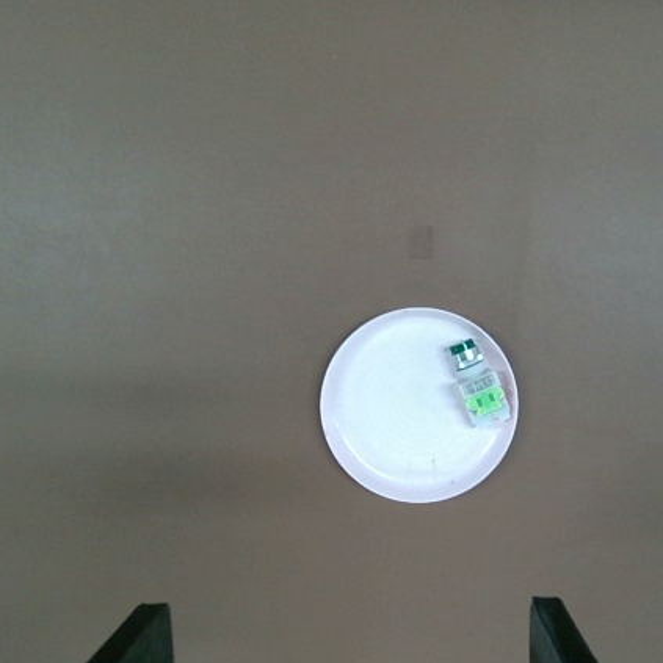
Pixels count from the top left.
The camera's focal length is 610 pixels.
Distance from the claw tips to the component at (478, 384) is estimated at forty centimetres.
